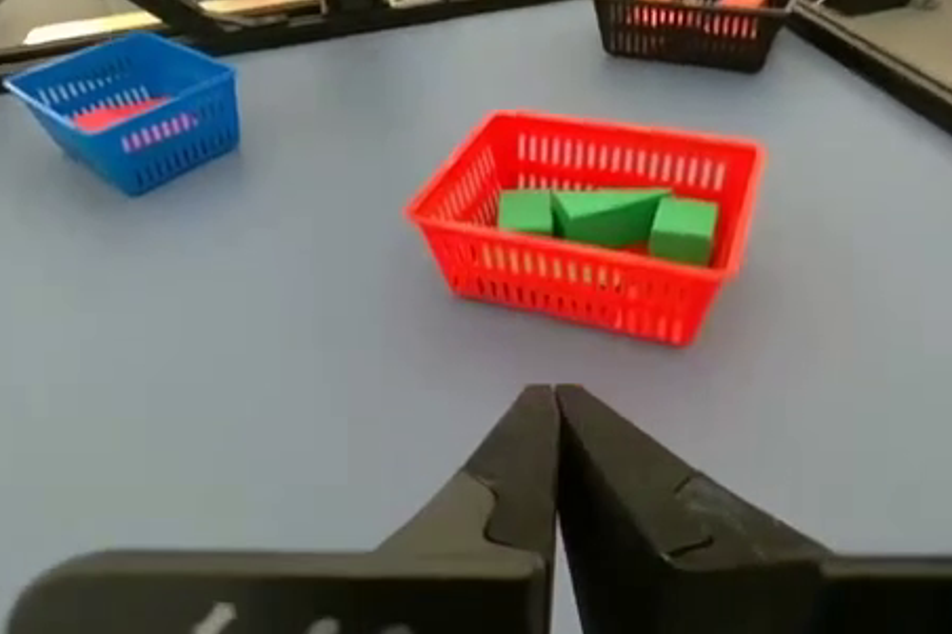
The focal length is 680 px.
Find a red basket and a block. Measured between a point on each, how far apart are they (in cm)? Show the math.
Red basket: pixel (635, 293), depth ≈ 29.8 cm
Block: pixel (685, 215), depth ≈ 34.2 cm
Gap in the image plane ≈ 5.3 cm
Depth gap = 34.2 - 29.8 = 4.4 cm
Straight-line distance = √(gap in the image plane² + depth gap²) = √(5.3² + 4.4²) = 6.9 cm
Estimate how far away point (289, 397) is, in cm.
31.6
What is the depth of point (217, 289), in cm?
37.9
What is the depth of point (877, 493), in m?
0.257
